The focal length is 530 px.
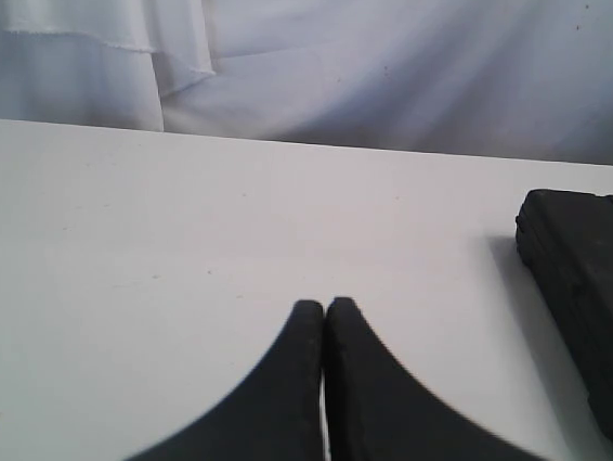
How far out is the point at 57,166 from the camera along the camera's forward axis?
587 millimetres

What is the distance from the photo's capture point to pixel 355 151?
655mm

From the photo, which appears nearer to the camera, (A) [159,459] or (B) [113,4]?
(A) [159,459]

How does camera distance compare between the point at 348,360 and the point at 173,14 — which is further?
the point at 173,14

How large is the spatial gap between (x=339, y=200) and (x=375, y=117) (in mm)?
347

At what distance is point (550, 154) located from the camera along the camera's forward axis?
0.882 m

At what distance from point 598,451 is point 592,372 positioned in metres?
0.046

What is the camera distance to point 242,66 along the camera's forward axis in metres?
0.828

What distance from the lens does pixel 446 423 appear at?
69mm

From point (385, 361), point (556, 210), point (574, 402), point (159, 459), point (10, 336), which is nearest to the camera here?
point (159, 459)

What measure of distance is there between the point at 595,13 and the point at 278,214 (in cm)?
58.7

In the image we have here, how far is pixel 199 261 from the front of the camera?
45.4 centimetres

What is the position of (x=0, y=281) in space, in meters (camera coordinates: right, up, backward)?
(-0.237, -0.039, -0.425)

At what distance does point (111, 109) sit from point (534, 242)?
648 mm

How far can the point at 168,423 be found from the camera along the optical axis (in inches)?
12.70

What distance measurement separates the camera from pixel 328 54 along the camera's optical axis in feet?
2.649

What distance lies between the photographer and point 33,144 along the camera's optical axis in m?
0.628

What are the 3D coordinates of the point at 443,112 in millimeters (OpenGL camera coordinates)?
(220, 190, -848)

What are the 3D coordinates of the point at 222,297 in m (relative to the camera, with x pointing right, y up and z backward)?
(-0.065, -0.052, -0.417)

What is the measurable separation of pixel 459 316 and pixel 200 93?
603 millimetres

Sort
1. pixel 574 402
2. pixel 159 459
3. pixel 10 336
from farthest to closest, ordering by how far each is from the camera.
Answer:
1. pixel 10 336
2. pixel 574 402
3. pixel 159 459

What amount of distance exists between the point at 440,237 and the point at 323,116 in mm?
415
